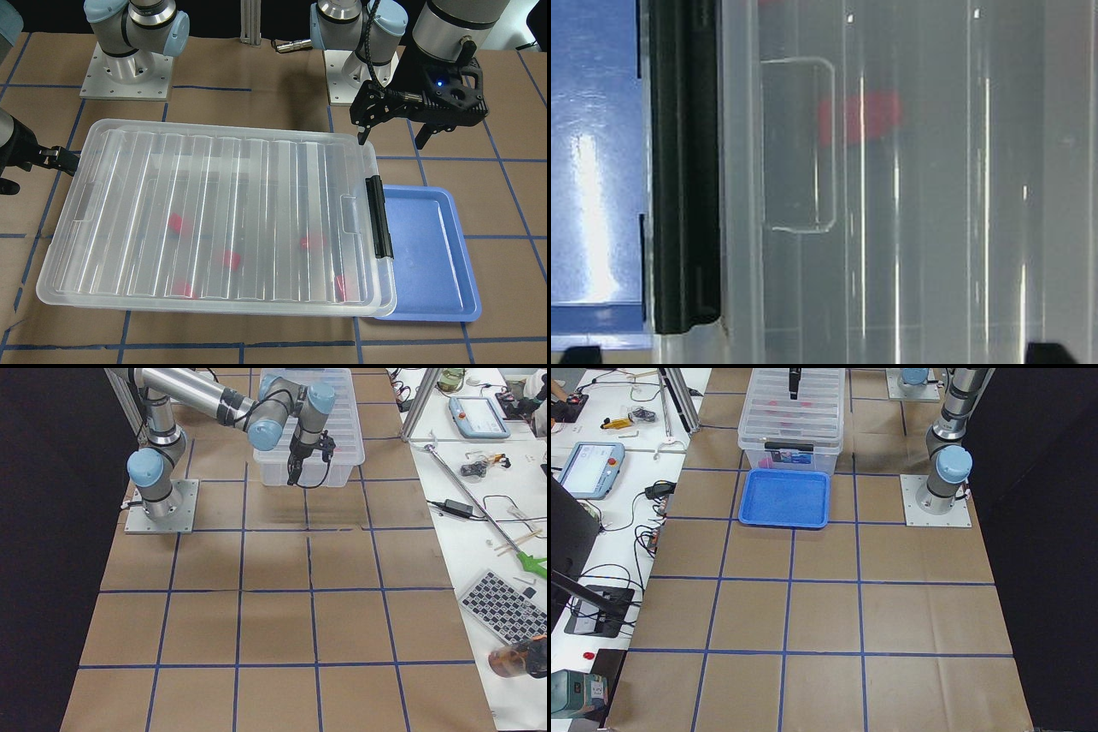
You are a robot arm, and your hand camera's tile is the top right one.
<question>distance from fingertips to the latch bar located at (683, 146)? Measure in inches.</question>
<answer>The latch bar located at (683, 146) is located 7.2 in from the end effector's fingertips.</answer>
